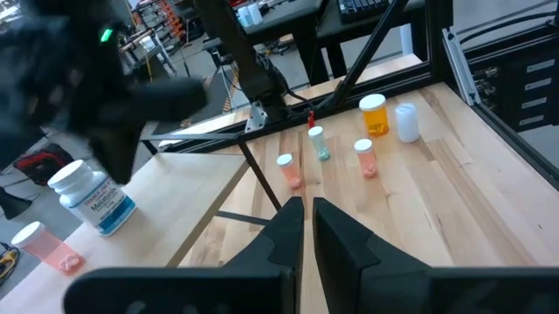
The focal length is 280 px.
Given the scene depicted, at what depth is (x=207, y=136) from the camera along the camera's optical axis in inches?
14.02

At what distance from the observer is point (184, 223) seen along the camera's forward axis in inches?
11.70

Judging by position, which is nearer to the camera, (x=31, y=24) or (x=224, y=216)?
(x=31, y=24)

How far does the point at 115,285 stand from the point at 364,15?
3.166ft

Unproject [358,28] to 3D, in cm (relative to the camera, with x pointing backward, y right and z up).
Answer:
(-86.3, 23.4, 40.3)

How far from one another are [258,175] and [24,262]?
2.87 metres

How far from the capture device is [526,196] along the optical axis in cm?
32.8

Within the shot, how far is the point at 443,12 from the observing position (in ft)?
1.62

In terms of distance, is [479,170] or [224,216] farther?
[224,216]

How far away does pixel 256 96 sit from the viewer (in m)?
0.60

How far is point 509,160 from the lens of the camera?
0.38 meters

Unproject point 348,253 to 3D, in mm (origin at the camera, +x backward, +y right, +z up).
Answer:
(-64, 15, -21)

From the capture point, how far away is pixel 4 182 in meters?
3.40

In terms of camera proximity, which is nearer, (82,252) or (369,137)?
(82,252)

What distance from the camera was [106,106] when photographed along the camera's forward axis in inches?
9.08

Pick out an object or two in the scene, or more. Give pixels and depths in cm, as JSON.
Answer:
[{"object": "wooden tabletop", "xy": [489, 209], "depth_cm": 33.2}, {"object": "pink vial", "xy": [45, 246], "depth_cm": 28.4}]

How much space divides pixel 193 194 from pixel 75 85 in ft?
0.54

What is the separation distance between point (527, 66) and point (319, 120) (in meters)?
0.41
